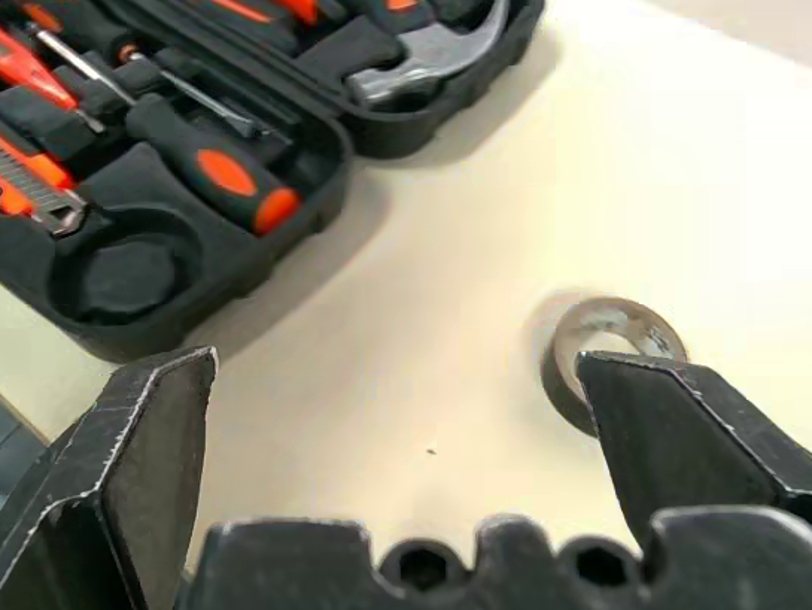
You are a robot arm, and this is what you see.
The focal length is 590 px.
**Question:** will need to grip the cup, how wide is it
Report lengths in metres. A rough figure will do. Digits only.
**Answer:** not found

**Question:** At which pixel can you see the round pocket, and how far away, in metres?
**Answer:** (125, 273), 0.23 metres

